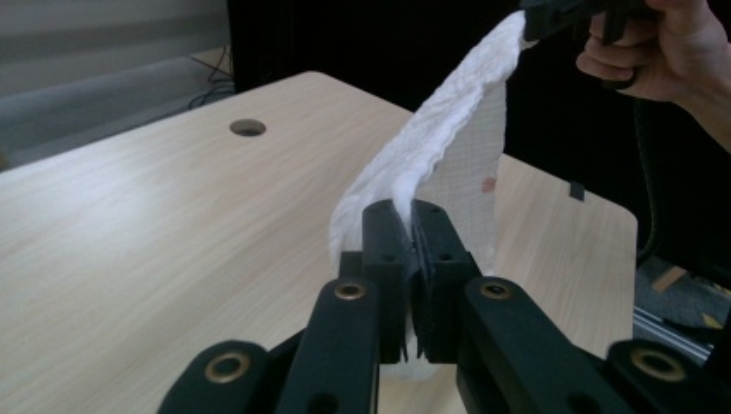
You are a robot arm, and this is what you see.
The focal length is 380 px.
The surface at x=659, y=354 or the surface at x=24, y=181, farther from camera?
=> The surface at x=24, y=181.
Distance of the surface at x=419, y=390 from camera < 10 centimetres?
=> No.
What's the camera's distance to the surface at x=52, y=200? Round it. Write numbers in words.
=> Thirty-six centimetres.
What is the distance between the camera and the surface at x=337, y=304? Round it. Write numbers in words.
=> Seven centimetres.
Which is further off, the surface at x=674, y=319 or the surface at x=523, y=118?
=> The surface at x=674, y=319.
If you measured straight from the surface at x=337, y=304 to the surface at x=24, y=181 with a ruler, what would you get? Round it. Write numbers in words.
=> Forty-five centimetres.
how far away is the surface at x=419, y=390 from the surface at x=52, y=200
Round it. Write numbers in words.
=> Thirty-eight centimetres.
